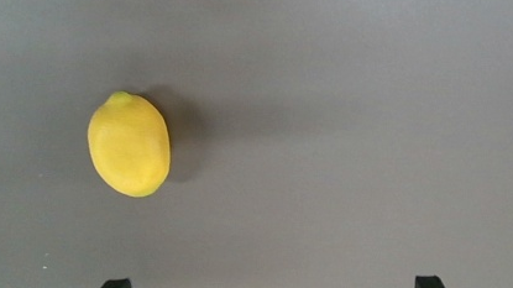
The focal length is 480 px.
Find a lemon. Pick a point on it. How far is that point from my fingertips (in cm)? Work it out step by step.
Where the fingertips would meet: pixel (274, 286), depth ≈ 16.4 cm
Lemon: pixel (127, 131), depth ≈ 37.5 cm
Forward = object depth − fingertip depth = 37.5 − 16.4 = 21.1 cm
Right of the fingertips ≈ -12.9 cm
Down from the fingertips ≈ -4.4 cm
Straight-line distance = √(forward² + right² + down²) = √(21.1² + (-12.9)² + (-4.4)²) = 25.1 cm
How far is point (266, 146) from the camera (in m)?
0.44
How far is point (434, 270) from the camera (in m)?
0.48
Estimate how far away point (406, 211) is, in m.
0.46
